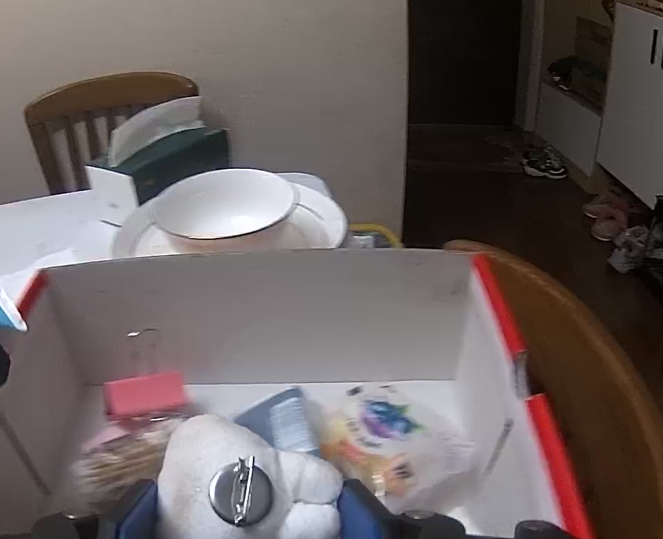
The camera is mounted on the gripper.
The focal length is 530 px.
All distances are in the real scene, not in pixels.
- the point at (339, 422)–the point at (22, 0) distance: 1.26 meters
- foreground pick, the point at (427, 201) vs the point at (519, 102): The point at (427, 201)
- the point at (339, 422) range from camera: 0.30 meters
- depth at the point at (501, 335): 0.27 meters
